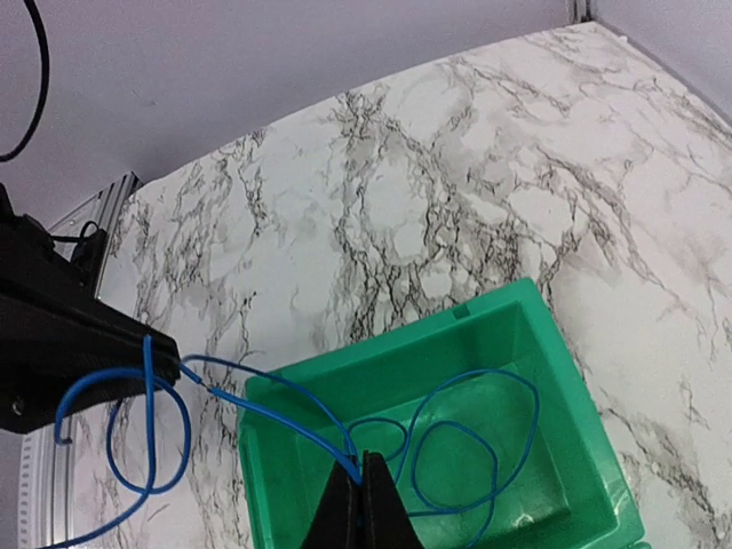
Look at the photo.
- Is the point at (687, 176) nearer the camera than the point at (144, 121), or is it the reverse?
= point at (687, 176)
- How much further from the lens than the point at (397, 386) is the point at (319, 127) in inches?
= 8.4
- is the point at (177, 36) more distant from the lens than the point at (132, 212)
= No
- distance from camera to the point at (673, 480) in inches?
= 5.8
